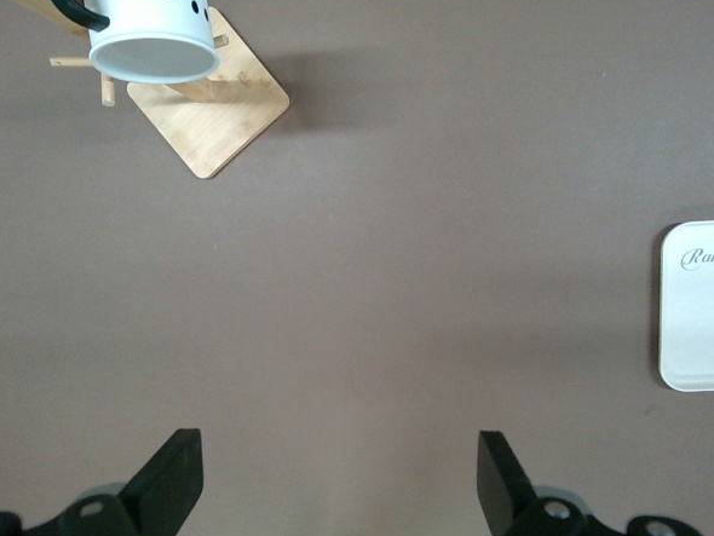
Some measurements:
Operator: Distance of point [213, 375] from the lens in inches? Just the number.
Robot: 26.2
Operator: What's the camera's distance to point [473, 23] in inches? Just the number.
Robot: 22.9
Operator: Range to point [639, 226] in inches? Just the number.
Robot: 23.0
Operator: Distance of point [177, 420] from the lens in inches? Just the number.
Robot: 26.7
Operator: Checking: how far is point [236, 384] from my camera right now in inches? Just the number.
Robot: 26.1
Operator: Depth of point [67, 453] from the viewer in inches? Just the number.
Robot: 27.6
Operator: How far is point [209, 385] from where the picture was taken in inches? Just the number.
Robot: 26.2
